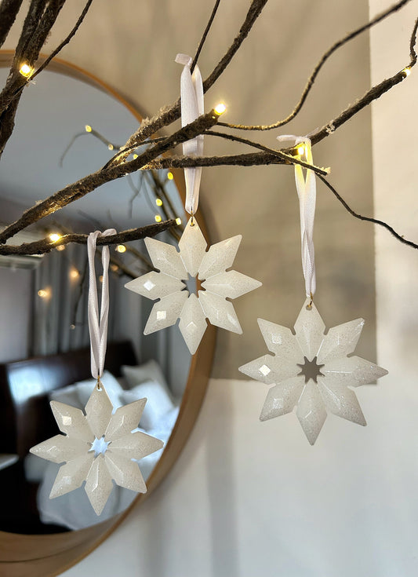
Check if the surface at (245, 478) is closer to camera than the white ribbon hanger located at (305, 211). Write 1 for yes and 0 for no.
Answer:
0
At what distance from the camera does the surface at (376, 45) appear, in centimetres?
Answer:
The surface at (376, 45) appears at a camera distance of 54 cm.
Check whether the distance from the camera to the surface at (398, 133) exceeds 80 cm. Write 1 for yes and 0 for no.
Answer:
0
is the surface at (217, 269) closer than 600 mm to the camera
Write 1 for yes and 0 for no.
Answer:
1
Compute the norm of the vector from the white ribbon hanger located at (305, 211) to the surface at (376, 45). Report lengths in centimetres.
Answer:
The distance separating the white ribbon hanger located at (305, 211) and the surface at (376, 45) is roughly 23 cm.
